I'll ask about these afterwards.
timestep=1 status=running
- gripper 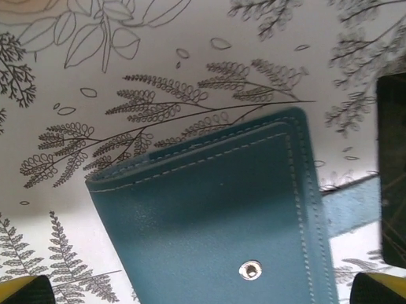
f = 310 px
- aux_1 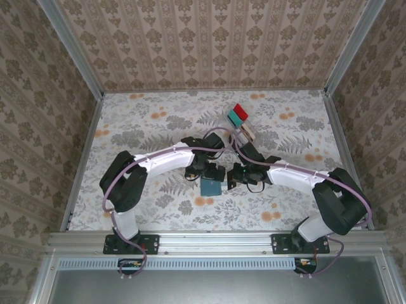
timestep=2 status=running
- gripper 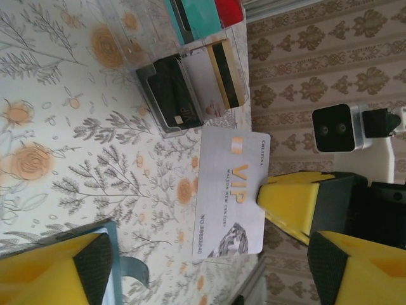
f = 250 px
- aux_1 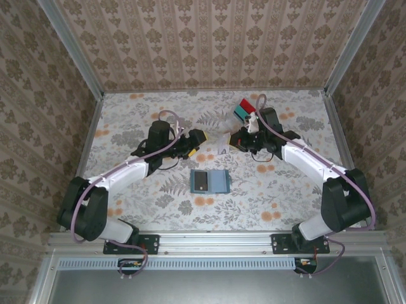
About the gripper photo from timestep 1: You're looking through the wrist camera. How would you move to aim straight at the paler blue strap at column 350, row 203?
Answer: 0.065m to the right and 0.004m up, roughly.
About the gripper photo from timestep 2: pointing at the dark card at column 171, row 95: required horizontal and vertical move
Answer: Shift 0.044m to the left and 0.003m up.
